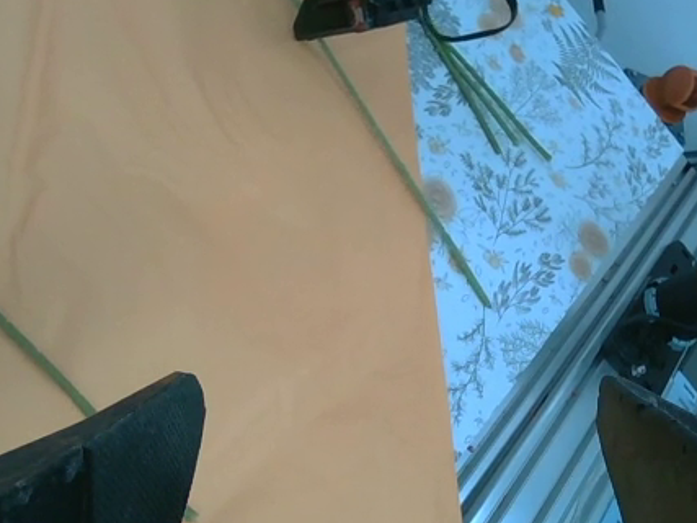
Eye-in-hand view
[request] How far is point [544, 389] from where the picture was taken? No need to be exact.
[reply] 50 cm
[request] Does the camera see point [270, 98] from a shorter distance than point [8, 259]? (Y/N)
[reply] N
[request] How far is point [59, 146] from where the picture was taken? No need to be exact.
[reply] 40 cm
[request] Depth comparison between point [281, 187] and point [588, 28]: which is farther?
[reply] point [588, 28]
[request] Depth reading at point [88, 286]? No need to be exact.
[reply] 37 cm
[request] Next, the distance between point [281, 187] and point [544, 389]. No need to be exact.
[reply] 26 cm
